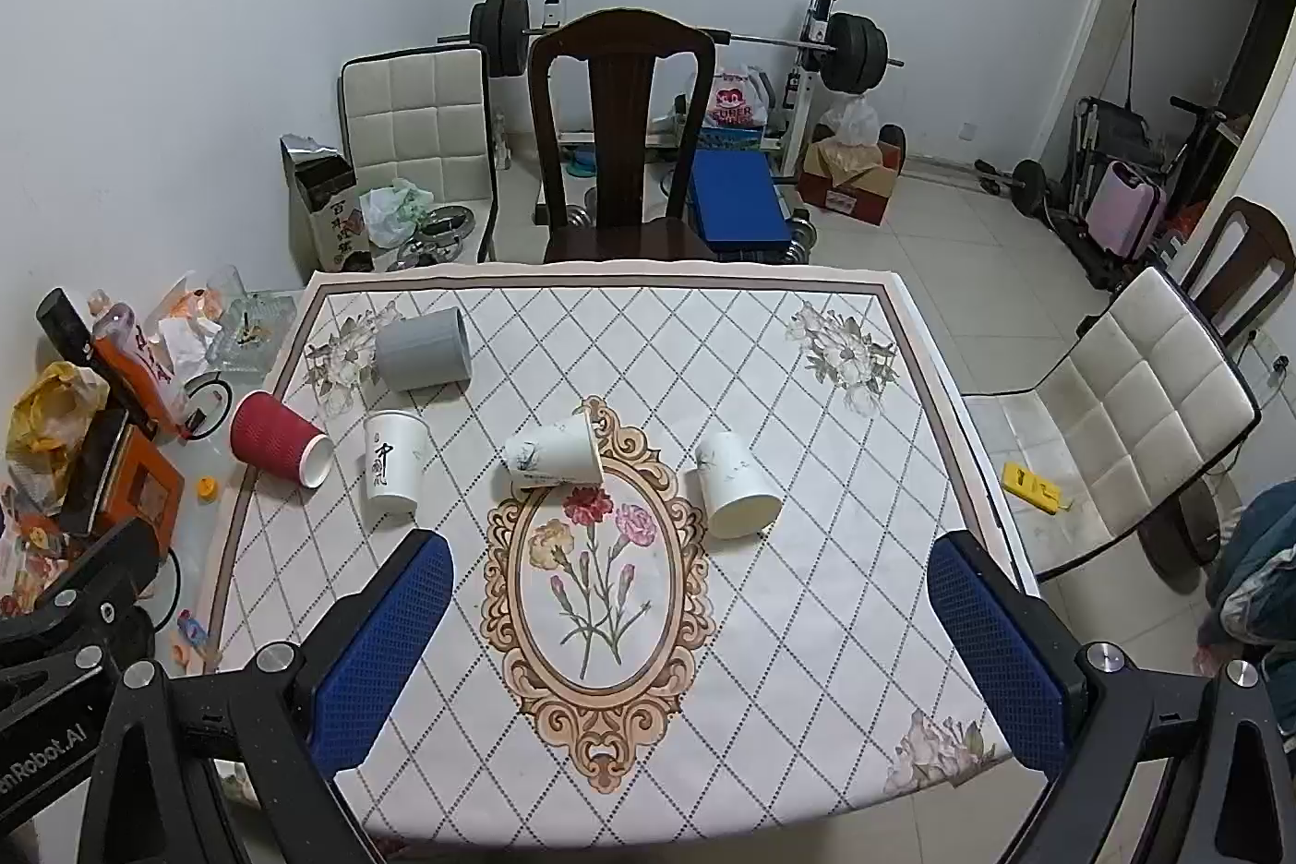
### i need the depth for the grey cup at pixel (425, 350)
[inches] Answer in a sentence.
The camera is separated from the grey cup at pixel (425, 350) by 22.7 in.

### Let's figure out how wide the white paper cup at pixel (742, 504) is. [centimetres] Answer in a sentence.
For the white paper cup at pixel (742, 504), the width is 6.1 cm.

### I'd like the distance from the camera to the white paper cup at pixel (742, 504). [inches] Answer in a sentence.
The white paper cup at pixel (742, 504) sits 20.2 in from the camera.

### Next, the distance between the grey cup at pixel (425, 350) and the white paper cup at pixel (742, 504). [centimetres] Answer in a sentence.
Taking depth into account, the grey cup at pixel (425, 350) and the white paper cup at pixel (742, 504) are 37.3 cm apart.

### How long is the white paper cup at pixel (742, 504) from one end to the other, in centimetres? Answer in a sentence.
The estimate for the length of the white paper cup at pixel (742, 504) is 10.3 cm.

